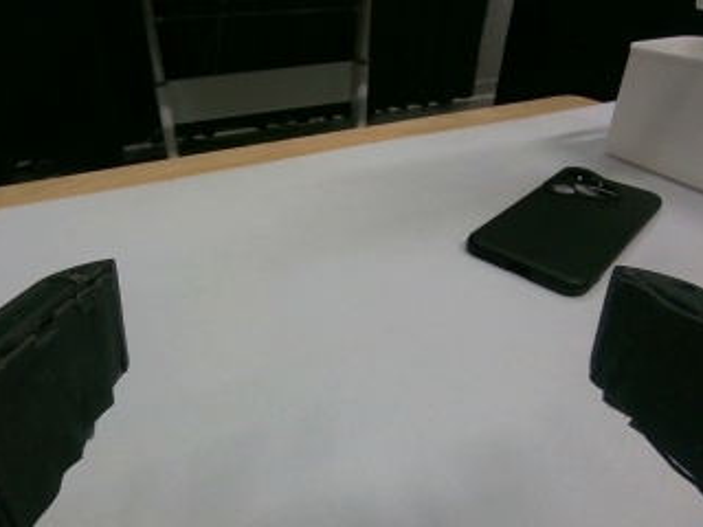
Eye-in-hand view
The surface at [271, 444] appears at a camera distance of 18.9 cm.
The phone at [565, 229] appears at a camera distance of 32.4 cm.
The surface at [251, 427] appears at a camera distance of 19.5 cm.
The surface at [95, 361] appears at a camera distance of 7.6 cm.
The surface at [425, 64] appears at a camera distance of 248.6 cm.
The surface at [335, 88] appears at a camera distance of 183.9 cm.
